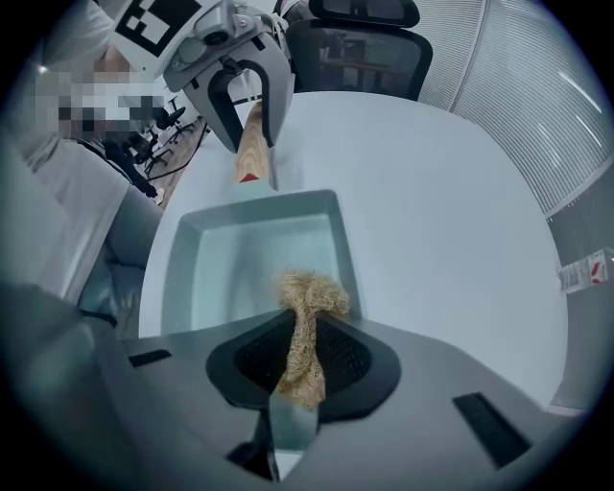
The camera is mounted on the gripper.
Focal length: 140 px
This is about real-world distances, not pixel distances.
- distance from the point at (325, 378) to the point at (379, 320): 59 millimeters
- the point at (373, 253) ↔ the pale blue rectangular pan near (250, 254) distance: 113 millimeters
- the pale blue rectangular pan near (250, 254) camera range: 132 millimeters
